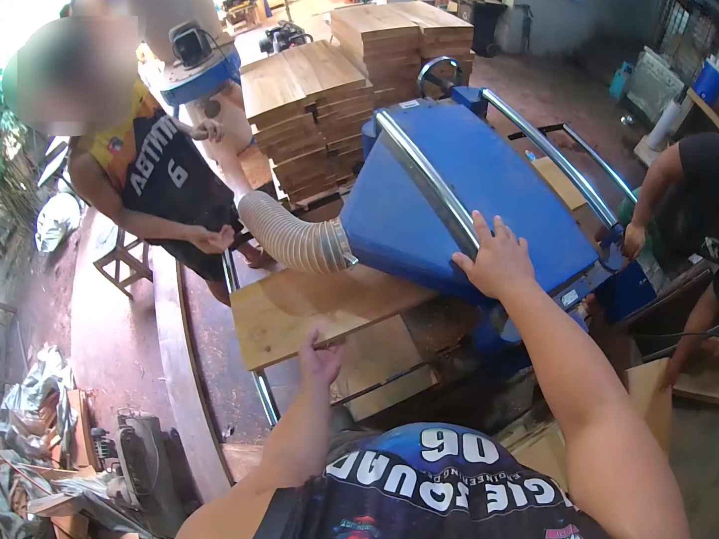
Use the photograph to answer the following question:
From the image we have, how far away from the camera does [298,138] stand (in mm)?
1002

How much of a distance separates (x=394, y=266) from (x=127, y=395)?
1922mm

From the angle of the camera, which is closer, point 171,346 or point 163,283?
point 171,346

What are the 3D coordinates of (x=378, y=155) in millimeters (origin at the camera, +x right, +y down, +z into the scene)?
(42, -266, 679)

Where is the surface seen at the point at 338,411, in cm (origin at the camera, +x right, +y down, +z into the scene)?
(-9.7, 61.9, 123.2)

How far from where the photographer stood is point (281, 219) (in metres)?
0.695

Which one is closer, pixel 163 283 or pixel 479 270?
pixel 479 270

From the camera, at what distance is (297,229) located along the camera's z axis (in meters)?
0.628

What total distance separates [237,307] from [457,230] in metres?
0.544

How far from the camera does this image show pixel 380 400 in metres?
1.110

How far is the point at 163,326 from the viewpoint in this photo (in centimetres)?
148.1

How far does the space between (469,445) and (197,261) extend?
106.6cm

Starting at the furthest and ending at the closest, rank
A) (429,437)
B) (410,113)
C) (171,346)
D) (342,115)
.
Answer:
(171,346), (342,115), (410,113), (429,437)

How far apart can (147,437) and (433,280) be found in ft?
4.791

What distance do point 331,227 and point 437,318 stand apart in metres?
0.321

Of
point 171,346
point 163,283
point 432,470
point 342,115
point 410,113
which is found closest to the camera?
point 432,470

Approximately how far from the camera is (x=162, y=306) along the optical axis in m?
1.531

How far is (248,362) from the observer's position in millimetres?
671

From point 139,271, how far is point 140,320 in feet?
1.134

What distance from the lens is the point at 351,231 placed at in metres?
0.598

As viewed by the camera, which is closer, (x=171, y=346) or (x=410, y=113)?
(x=410, y=113)

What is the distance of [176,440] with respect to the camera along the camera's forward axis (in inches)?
46.53

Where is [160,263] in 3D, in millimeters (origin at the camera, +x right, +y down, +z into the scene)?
(-1265, -50, 1641)
